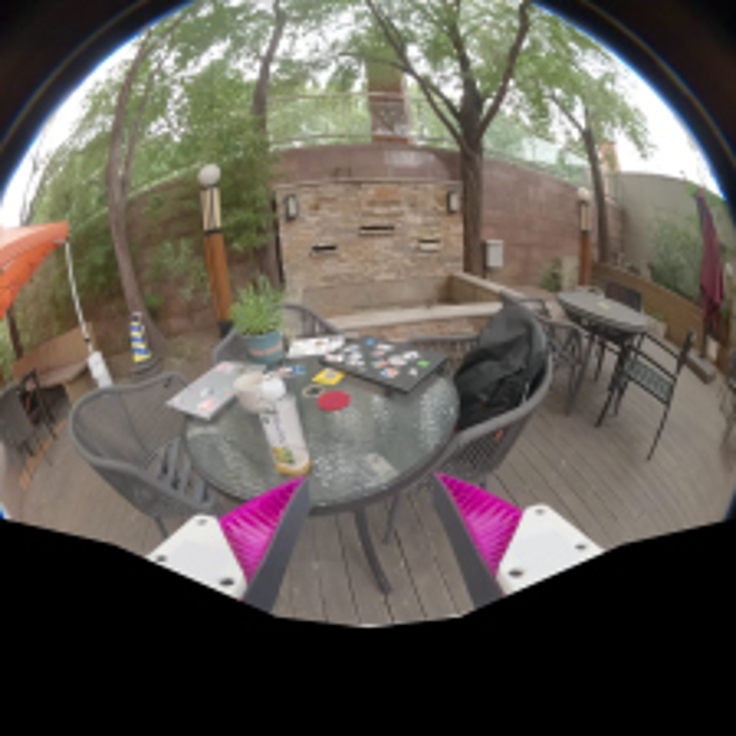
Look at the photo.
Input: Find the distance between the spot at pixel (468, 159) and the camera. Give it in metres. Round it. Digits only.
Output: 2.96
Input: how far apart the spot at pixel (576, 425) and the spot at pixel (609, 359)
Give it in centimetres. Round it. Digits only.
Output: 154
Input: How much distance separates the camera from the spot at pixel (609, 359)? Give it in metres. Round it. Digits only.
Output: 2.31
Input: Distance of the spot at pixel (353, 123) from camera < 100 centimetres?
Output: no
